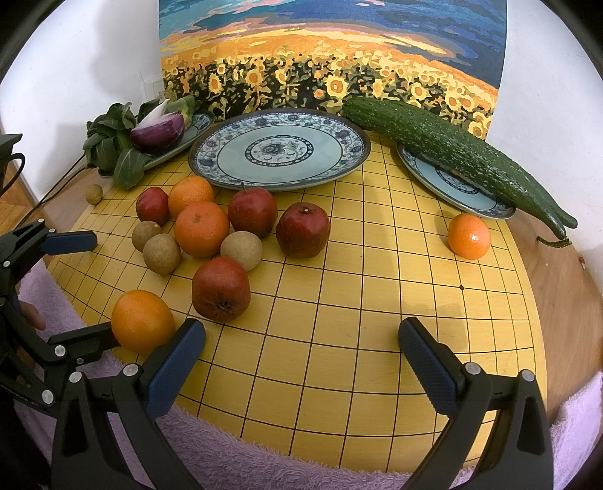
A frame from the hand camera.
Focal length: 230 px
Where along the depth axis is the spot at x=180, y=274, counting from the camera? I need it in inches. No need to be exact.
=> 5 inches
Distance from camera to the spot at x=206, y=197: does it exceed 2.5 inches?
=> yes
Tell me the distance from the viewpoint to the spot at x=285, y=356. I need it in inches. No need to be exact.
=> 4 inches
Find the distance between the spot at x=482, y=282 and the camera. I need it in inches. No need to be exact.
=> 5 inches
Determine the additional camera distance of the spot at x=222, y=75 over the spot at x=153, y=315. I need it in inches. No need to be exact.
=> 6 inches
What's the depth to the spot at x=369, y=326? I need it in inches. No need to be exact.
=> 4 inches
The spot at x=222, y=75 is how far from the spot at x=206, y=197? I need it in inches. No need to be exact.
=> 9 inches
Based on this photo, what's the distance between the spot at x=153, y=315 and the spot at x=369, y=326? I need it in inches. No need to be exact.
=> 4 inches
